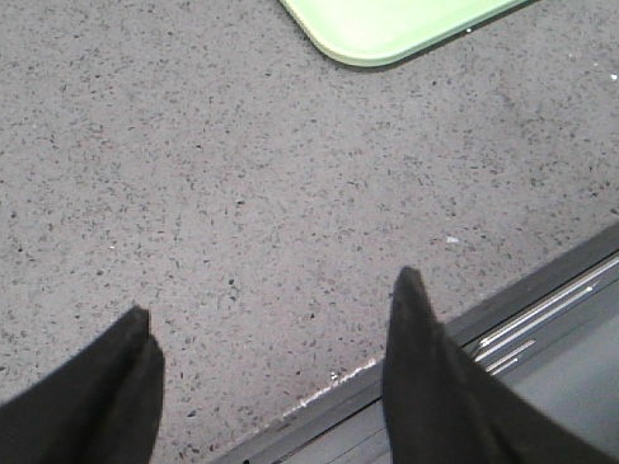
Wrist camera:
The surface at (x=319, y=235) is at a depth of 29.0 centimeters.
Between the surface at (x=207, y=326) and the surface at (x=83, y=45), the greater distance from the camera belongs to the surface at (x=83, y=45).
From the surface at (x=108, y=245) to the surface at (x=109, y=211) it is 1.8 centimeters.
In the depth comparison of the surface at (x=43, y=228) and the surface at (x=14, y=54), the closer one is the surface at (x=43, y=228).
The camera's distance to the surface at (x=108, y=245) comes out to 28.6 centimeters.
